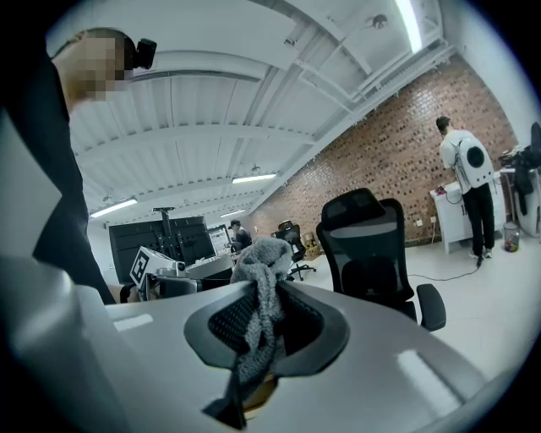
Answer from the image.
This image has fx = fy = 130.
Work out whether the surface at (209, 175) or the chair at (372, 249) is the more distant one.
surface at (209, 175)

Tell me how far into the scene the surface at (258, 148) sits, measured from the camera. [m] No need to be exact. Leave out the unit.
2.5

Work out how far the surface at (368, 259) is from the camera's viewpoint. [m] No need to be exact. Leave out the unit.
0.6

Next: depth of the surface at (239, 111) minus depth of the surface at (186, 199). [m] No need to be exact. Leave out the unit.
-1.9

